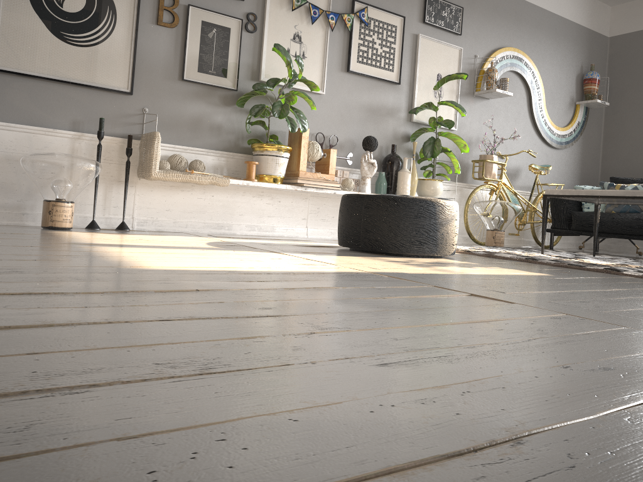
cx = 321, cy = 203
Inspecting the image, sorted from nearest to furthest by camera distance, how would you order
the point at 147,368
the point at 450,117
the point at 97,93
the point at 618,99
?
the point at 147,368
the point at 97,93
the point at 450,117
the point at 618,99

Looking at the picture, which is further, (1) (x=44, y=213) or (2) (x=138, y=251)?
(1) (x=44, y=213)

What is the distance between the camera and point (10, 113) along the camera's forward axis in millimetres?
3279

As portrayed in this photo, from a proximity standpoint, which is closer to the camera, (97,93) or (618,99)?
(97,93)

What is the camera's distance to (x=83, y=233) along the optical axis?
3077 mm

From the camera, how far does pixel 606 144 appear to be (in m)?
6.78

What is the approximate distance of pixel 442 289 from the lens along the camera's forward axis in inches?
70.7

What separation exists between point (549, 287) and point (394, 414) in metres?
1.63

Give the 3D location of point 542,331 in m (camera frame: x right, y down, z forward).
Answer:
(0.48, 0.28, 1.20)

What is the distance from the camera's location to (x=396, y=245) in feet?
10.1

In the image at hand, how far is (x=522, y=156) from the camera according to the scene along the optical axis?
5.97m

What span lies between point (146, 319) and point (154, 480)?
1.97 ft

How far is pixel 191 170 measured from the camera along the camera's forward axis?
3.57 m

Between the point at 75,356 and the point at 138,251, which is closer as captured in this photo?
the point at 75,356

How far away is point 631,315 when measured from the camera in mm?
1520

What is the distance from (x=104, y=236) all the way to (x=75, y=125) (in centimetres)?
94

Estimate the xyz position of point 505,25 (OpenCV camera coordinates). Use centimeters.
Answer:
(190, -184, 575)

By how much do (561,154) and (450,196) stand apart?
1.86 meters

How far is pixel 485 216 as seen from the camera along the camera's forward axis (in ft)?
16.6

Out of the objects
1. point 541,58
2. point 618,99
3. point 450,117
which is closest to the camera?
point 450,117

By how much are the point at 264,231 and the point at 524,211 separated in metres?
2.91

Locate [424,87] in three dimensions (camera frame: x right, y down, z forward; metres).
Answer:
(0.94, -1.06, 5.10)

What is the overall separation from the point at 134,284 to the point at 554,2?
20.4ft
